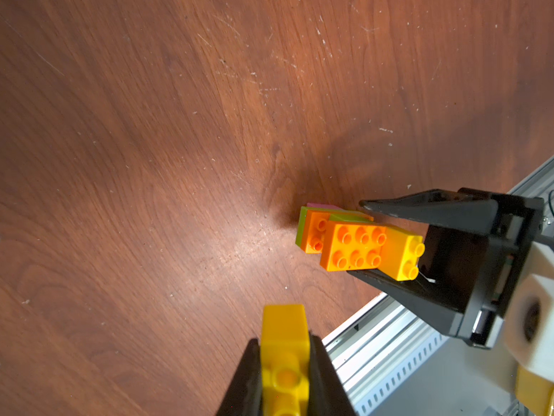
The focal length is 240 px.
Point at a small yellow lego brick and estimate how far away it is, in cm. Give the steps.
Pixel: (285, 338)
Edges: (260, 360), (309, 360)
Apparent size = 309 − 260 = 49 px
Physical size ≈ 1.4 cm
Depth = focal length × physical size ÷ apparent size = 240 × 1.4 ÷ 49 = 6.9 cm
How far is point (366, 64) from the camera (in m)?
0.216
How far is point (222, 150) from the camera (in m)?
0.184
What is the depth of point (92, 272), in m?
0.169
